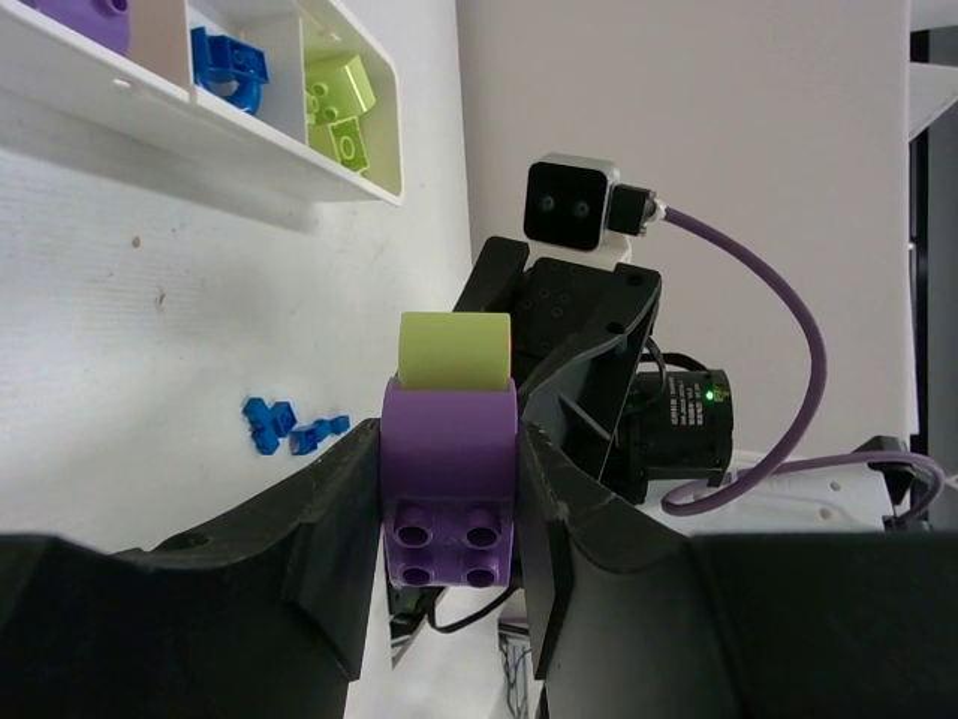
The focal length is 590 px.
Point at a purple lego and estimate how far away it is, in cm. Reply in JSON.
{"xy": [446, 442], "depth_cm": 13.8}
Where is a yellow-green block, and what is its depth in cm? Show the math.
Pixel: (451, 351)
Edge pixels: (400, 352), (509, 352)
Size in pixels = 509 - 400 = 109 px
Real size ≈ 2.8 cm
Depth = focal length * real size / size in pixels = 590 * 2.8 / 109 = 15.2 cm
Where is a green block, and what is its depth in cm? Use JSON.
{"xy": [337, 81], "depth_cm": 35.5}
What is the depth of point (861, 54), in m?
0.689
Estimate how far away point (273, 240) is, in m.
0.352
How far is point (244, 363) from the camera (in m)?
0.323
